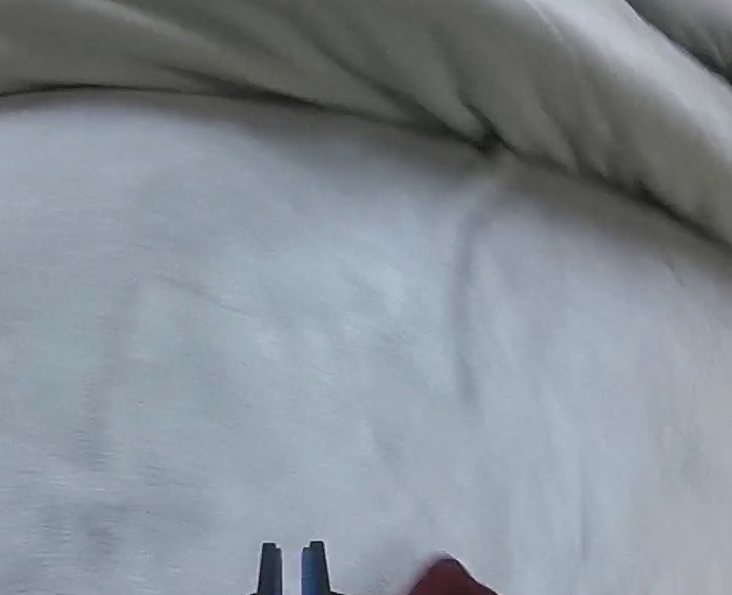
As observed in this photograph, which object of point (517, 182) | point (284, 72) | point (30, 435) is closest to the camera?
point (30, 435)

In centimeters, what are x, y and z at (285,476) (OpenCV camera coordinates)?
(-2.9, 6.4, 18.1)

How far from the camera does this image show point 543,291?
0.990 ft

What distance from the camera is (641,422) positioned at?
0.29 m

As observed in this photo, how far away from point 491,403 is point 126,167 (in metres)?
0.20

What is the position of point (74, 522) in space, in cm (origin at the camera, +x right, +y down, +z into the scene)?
(-9.6, 7.1, 14.4)

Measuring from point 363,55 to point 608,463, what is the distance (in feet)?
0.84

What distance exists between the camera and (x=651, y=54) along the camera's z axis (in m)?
0.37

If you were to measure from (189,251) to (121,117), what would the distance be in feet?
0.28

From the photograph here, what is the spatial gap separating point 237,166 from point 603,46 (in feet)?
0.83

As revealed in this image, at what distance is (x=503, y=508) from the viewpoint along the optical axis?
0.21 meters

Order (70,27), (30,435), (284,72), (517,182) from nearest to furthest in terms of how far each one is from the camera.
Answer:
(30,435) → (70,27) → (284,72) → (517,182)

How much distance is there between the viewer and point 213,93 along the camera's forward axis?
0.27m

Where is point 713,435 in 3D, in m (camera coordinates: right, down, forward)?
(0.264, 0.083, 0.325)

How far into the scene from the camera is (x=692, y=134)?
35.8cm

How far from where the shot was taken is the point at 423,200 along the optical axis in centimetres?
28.9

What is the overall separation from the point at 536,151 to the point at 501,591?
28.5 centimetres

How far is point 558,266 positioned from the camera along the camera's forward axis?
323mm

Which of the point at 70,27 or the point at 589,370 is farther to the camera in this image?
the point at 589,370

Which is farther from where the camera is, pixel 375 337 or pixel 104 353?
pixel 375 337

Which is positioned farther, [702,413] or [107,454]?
[702,413]

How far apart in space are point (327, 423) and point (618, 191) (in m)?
0.36

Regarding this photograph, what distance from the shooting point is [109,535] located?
146 mm
